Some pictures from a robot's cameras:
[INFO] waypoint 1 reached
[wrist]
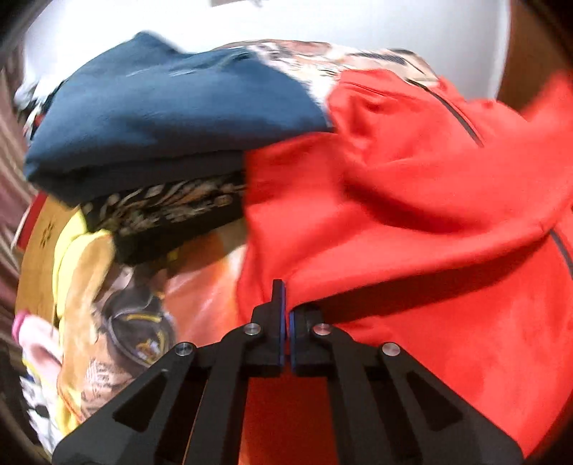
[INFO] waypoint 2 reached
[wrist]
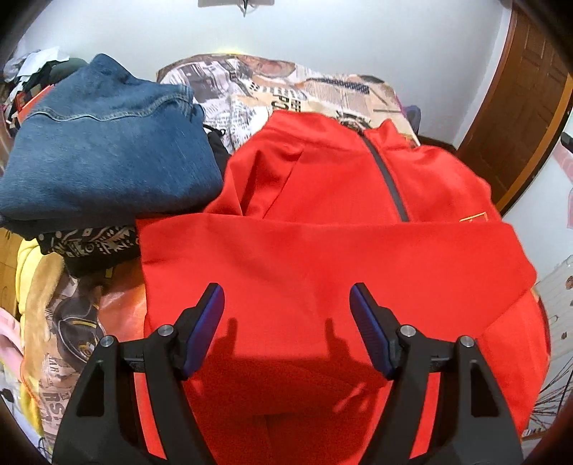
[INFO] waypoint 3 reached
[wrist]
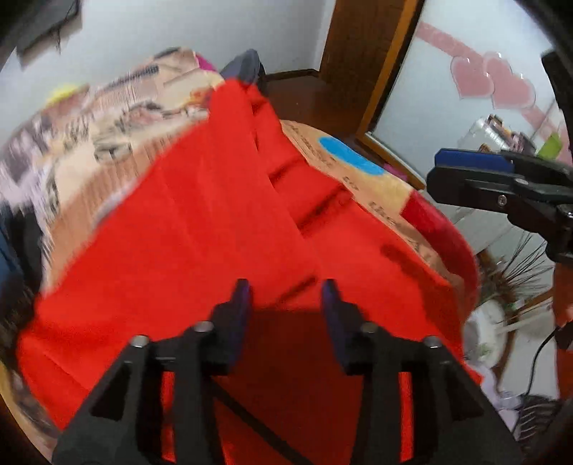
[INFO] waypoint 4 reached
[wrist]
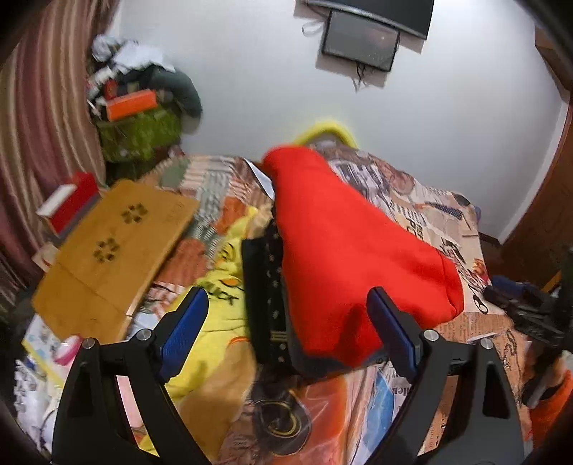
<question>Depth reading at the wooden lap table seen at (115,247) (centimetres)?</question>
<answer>~42.1 cm.</answer>
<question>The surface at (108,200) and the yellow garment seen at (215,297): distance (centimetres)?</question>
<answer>~49.9 cm.</answer>
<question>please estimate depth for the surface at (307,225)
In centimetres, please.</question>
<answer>~15.6 cm.</answer>
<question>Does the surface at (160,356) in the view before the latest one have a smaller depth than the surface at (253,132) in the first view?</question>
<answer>Yes.</answer>
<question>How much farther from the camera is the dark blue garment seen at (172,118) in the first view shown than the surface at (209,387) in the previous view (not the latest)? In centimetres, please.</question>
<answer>5.4 cm.</answer>
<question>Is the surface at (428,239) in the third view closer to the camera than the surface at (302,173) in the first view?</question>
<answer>No.</answer>
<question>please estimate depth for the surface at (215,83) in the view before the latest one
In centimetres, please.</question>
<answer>~51.4 cm.</answer>
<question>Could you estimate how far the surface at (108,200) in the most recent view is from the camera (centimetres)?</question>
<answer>~50.3 cm.</answer>
